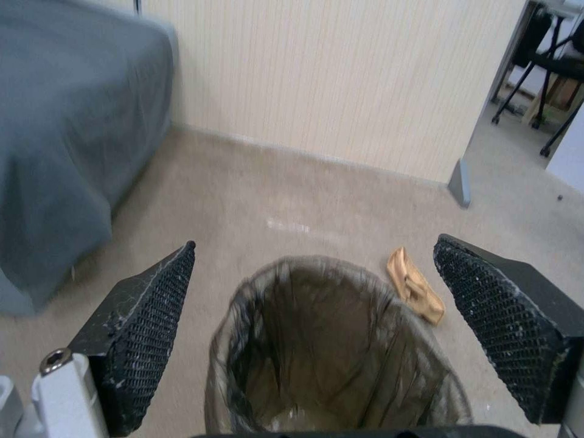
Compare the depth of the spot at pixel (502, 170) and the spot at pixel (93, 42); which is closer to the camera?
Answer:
spot at pixel (93, 42)
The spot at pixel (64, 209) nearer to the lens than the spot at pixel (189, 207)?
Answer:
Yes.
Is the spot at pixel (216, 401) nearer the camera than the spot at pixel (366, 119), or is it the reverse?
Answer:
spot at pixel (216, 401)
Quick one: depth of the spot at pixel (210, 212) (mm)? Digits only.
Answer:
829
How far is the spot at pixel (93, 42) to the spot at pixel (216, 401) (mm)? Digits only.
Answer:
714
